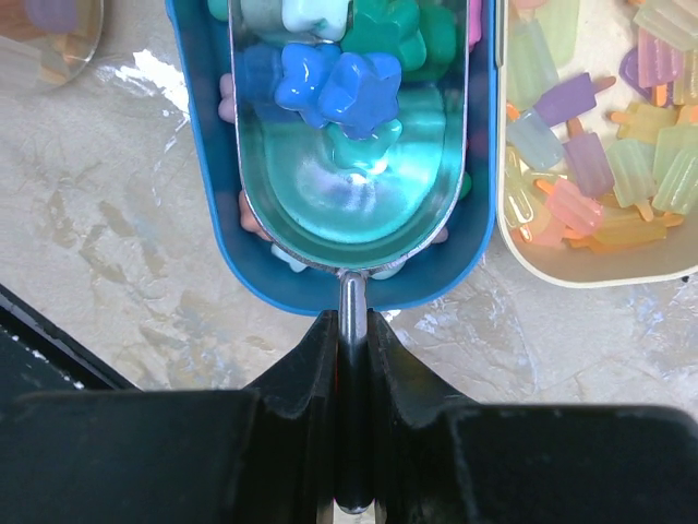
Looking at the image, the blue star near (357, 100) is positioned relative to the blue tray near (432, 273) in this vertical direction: up.
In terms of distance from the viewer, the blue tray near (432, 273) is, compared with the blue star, farther.
